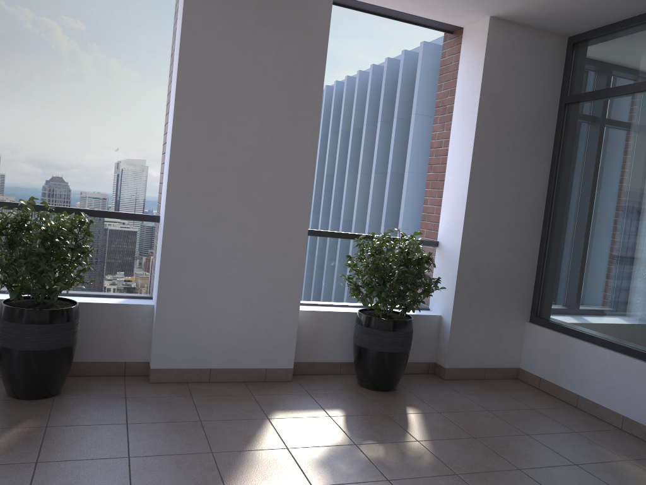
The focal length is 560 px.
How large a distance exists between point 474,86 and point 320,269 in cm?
191

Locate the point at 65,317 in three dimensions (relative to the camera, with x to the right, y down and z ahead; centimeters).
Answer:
(-150, 43, 325)

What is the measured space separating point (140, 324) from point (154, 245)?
1.86 feet

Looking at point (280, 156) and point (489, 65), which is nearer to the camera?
point (280, 156)

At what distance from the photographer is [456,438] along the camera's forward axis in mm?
3368

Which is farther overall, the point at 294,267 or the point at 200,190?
the point at 294,267

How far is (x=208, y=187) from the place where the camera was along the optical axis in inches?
147

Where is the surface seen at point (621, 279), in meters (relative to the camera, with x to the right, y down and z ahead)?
(2.14, 0.26, 4.00)

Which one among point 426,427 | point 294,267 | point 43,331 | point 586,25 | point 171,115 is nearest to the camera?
point 43,331

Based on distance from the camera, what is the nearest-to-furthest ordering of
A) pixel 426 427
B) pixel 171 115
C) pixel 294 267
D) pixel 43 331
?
1. pixel 43 331
2. pixel 426 427
3. pixel 171 115
4. pixel 294 267

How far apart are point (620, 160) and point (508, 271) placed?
1.20 m

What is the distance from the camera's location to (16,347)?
3138mm

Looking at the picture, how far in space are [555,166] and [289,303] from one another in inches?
98.5

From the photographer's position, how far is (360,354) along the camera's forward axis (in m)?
4.07

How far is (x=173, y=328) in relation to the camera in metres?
3.75

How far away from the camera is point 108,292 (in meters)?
3.91

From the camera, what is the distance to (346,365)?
4395 millimetres

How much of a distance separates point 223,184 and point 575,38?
311 centimetres

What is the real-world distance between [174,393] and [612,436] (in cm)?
289

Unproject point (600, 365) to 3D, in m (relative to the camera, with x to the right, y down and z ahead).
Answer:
(2.01, 0.89, 4.04)

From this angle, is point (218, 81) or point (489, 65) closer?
point (218, 81)

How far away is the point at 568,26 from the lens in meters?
4.38

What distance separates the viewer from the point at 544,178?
470 cm
